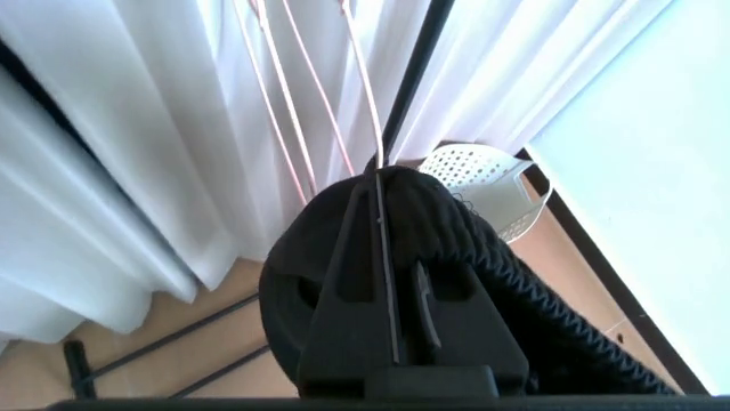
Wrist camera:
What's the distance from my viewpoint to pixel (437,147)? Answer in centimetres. around 127.9 centimetres
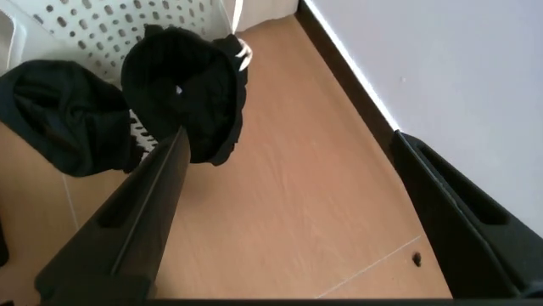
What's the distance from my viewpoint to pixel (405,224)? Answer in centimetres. around 74.5 centimetres
